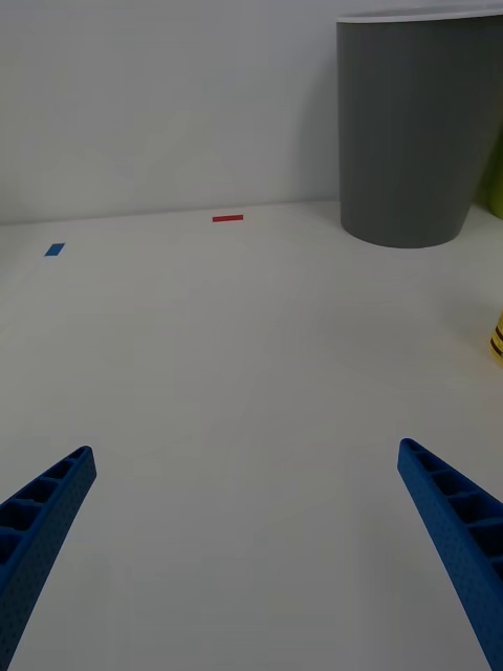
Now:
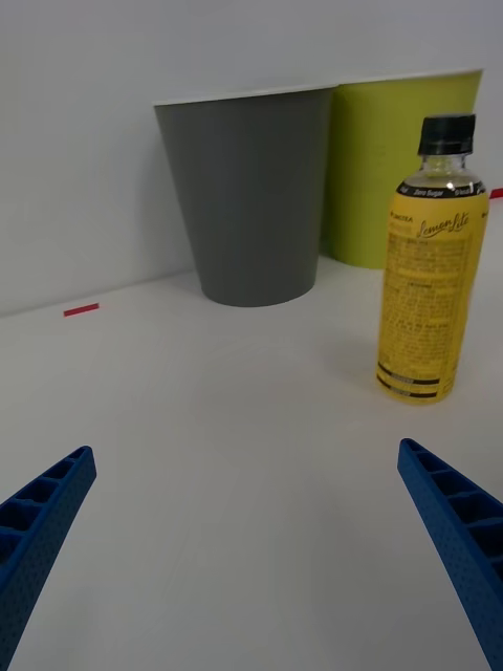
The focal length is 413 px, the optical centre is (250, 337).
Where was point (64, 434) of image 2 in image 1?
[198, 322]
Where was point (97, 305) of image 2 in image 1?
[242, 217]
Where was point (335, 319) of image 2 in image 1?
[469, 276]
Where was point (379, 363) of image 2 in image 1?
[497, 328]
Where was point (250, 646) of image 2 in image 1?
[308, 512]
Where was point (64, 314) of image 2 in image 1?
[212, 219]
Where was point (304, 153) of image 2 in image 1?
[487, 90]
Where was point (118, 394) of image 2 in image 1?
[246, 300]
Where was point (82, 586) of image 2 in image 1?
[195, 433]
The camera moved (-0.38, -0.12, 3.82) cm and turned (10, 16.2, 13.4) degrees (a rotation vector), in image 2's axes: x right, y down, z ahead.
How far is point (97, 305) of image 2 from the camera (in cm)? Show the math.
Same point in image 1: (242, 217)
Lens distortion: small
Corrected for the turn = (242, 217) rotated by (-10, -16.2, -13.4) degrees = (104, 307)
Disparity in x = 104 - 97 = 7 px, too small to triangulate
Estimated depth ≈ 56.6 cm
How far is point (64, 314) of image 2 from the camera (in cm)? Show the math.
Same point in image 1: (212, 219)
Lens distortion: small
Corrected for the turn = (212, 219) rotated by (-10, -16.2, -13.4) degrees = (72, 314)
Disparity in x = 72 - 64 = 8 px, too small to triangulate
Estimated depth ≈ 55.1 cm
